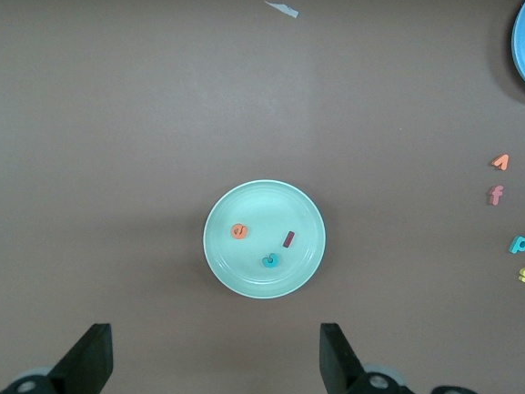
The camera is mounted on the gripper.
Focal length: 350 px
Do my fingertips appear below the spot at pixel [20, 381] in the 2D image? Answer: no
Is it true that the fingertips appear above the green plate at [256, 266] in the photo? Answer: no
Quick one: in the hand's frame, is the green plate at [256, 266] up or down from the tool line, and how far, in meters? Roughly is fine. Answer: down by 0.09
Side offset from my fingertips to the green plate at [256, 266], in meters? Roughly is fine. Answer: right by 0.04
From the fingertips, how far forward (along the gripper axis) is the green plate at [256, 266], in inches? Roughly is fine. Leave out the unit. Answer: 17
